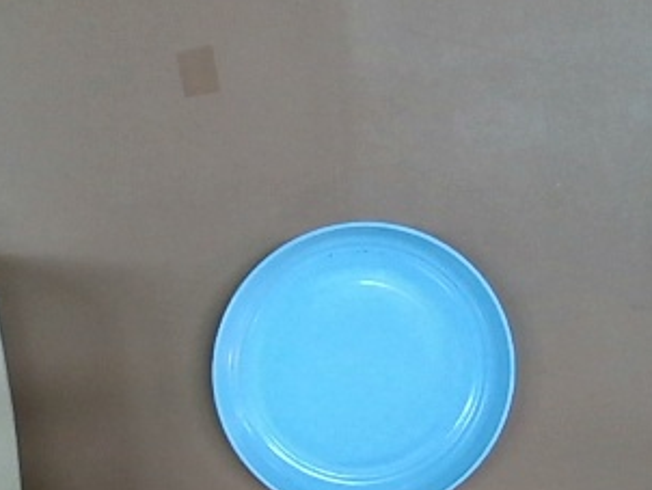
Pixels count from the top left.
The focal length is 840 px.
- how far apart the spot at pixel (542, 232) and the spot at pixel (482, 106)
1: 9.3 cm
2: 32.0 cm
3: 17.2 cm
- 1
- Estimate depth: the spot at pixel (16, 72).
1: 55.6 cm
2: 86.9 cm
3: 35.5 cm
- 1
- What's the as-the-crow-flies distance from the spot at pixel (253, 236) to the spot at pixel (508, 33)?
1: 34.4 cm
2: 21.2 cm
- 2
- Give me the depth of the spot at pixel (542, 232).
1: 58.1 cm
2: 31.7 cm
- 1
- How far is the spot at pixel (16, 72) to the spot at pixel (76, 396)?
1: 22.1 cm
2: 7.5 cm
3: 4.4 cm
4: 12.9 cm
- 1
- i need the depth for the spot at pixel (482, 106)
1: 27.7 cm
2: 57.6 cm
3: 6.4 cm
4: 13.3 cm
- 2
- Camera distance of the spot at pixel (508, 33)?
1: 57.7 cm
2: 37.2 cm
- 1
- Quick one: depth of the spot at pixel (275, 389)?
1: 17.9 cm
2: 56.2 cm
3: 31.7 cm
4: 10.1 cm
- 2
